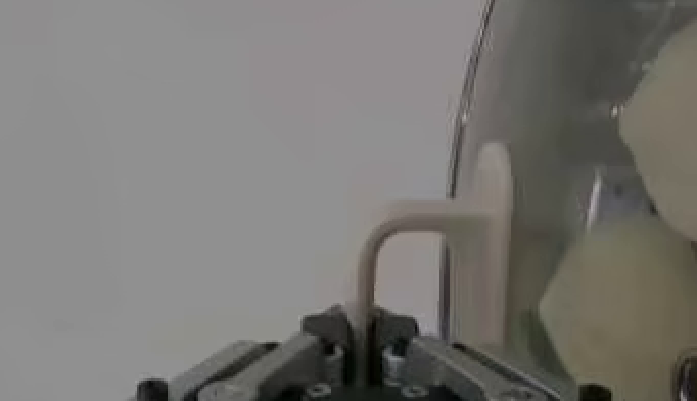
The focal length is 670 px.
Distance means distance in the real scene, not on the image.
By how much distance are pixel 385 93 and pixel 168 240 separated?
0.204 metres

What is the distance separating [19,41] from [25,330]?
22.5 cm

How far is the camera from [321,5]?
505 mm

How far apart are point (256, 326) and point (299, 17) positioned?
0.801 feet

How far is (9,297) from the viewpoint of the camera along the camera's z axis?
0.520 metres

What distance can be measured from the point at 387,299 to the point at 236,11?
0.254 metres

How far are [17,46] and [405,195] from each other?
1.046 feet

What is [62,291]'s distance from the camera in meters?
0.521

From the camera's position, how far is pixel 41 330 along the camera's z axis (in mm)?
526

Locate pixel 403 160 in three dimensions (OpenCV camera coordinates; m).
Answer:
(0.042, -0.032, 0.529)

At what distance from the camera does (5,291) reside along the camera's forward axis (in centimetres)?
51.8

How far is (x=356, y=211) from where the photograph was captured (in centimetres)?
53.1

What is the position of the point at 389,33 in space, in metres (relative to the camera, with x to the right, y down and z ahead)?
(0.031, -0.128, 0.514)

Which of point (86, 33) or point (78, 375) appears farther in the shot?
point (78, 375)

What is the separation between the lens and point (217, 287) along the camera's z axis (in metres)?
0.531

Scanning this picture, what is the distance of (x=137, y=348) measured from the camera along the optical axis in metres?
0.534

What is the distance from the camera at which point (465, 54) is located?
52.2 cm

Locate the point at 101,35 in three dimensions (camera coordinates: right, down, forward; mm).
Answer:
(-187, -124, 494)

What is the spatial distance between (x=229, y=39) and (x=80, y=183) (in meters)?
0.159
